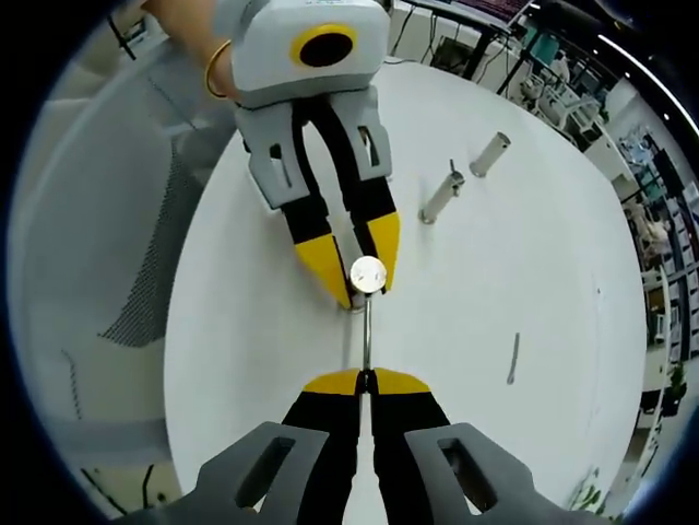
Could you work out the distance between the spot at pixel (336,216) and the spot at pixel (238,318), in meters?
Looks like 0.119 meters.
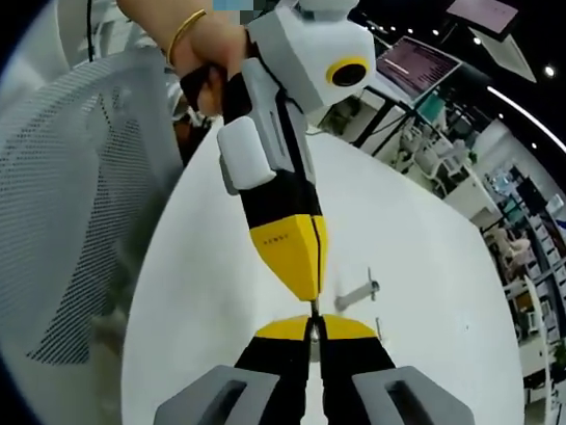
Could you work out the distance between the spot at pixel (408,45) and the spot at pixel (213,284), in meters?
Looks like 0.937 meters.
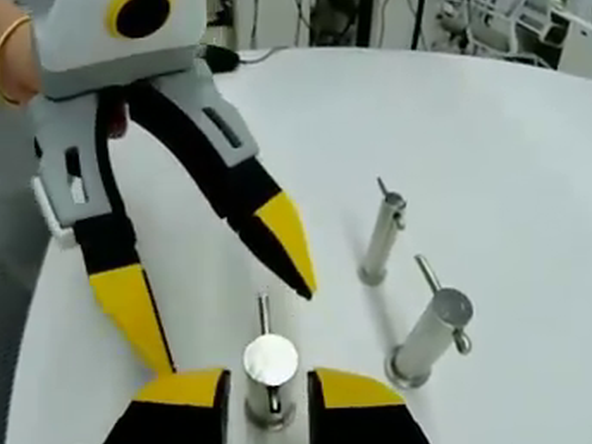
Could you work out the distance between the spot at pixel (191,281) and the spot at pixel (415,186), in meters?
Looks like 0.193 meters.
